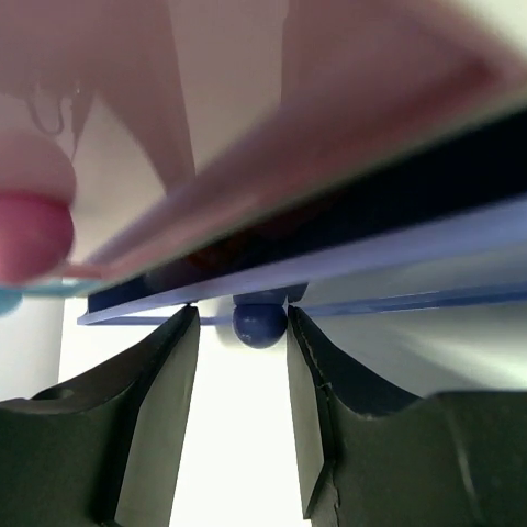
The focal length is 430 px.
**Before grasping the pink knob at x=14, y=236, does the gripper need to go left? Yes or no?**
yes

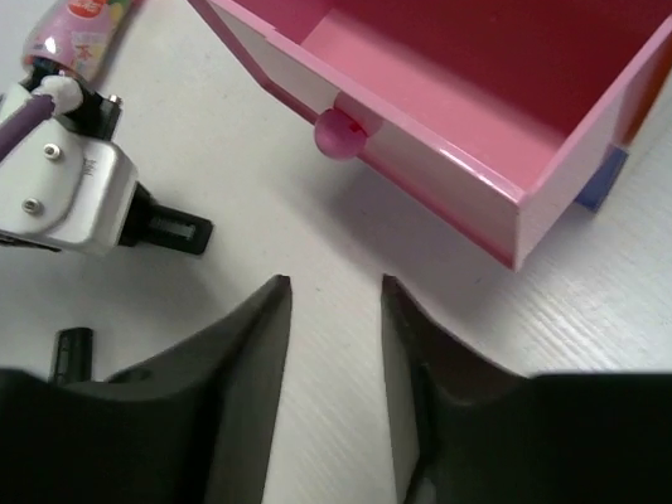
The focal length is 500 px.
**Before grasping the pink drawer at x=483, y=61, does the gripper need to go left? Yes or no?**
no

